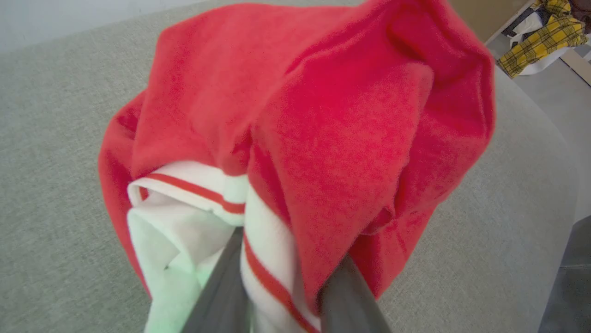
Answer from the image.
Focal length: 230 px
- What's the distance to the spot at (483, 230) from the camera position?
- About 19.3 centimeters.
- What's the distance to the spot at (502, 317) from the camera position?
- About 16.7 centimeters.
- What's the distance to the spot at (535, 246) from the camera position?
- About 20.8 centimeters.
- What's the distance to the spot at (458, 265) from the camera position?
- About 17.1 centimeters.
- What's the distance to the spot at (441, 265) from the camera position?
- About 16.6 centimeters.
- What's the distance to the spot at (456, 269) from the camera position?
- About 16.9 centimeters.
